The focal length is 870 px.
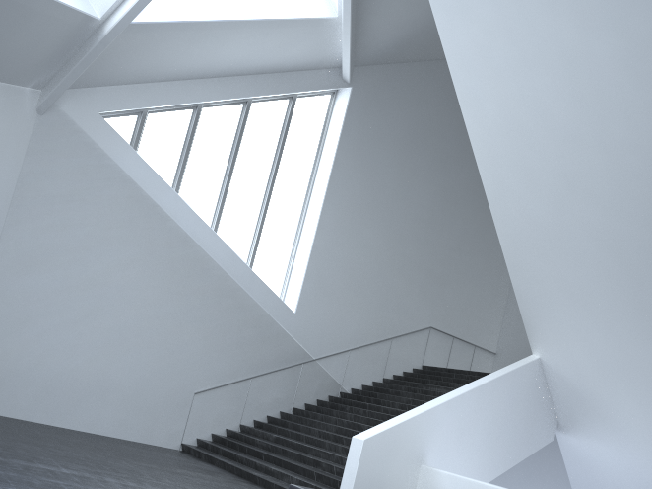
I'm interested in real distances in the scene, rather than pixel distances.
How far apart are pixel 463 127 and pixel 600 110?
13.6 metres

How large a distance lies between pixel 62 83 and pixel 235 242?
615 centimetres

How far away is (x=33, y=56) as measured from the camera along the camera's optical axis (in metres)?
14.5

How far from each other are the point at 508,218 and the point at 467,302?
10458 mm

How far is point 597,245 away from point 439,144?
1132 centimetres

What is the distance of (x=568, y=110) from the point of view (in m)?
12.4

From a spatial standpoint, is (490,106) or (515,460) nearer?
(490,106)

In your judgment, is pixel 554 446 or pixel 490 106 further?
pixel 554 446

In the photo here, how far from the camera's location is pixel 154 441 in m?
18.2

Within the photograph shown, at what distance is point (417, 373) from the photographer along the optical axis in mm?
24034

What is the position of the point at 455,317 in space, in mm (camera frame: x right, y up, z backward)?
(3752, -2137, -25481)

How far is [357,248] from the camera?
884 inches

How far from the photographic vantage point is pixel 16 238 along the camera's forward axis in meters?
16.0

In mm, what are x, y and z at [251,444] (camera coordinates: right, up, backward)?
(-1584, -4253, -18402)

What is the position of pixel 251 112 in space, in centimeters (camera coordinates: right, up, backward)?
(-175, 309, -2065)

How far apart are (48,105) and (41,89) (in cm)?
35

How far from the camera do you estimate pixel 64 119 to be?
16602 millimetres

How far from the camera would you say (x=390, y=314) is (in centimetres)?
2345

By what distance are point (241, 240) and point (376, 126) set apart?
4.96m

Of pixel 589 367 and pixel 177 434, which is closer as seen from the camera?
pixel 589 367

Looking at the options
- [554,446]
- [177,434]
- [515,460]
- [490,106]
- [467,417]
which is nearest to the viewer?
[490,106]

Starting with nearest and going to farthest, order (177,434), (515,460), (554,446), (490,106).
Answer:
(490,106)
(515,460)
(177,434)
(554,446)

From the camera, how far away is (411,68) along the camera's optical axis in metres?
23.7
